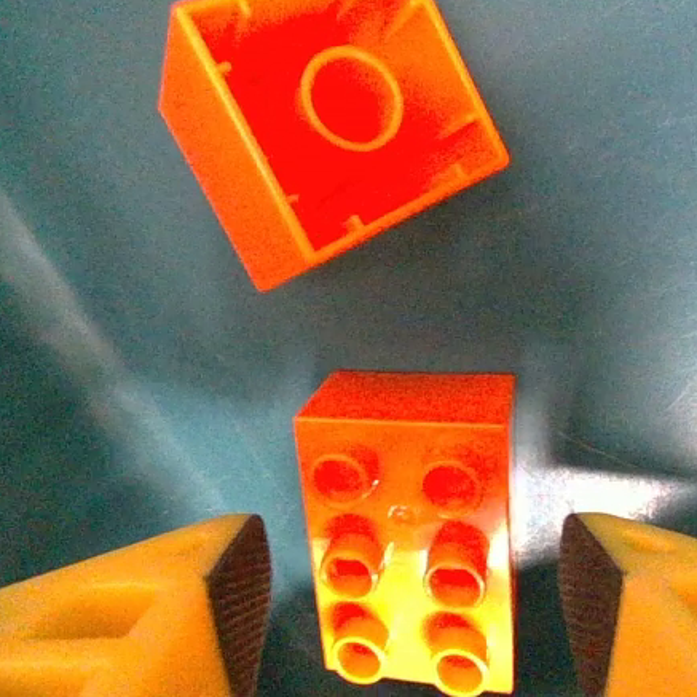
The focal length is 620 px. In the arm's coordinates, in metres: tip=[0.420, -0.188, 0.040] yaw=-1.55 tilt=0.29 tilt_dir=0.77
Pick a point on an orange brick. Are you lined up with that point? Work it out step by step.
Orange brick: at (402, 450)
Where the gripper would land: (414, 542)
Error right in the picture ≈ -0.002 m
Error up in the picture ≈ 0.016 m
Picture right, in the arm's axes = (cos(yaw), sin(yaw)) = (cos(-1.55), sin(-1.55)) = (0.021, -1.000)
Picture up, in the arm's axes = (-sin(yaw), cos(yaw)) = (1.000, 0.021)
Move = error right · picture right + error up · picture up = -0.002 · (0.021, -1.000) + 0.016 · (1.000, 0.021) = (0.016, 0.002) m
New position = tip + move = (0.420, -0.188) + (0.016, 0.002) = (0.436, -0.186) m
Distance to move = √(0.016² + 0.002²) = 0.016 m
Lined up (within 0.02 m)? 0.016 < 0.02, so yes
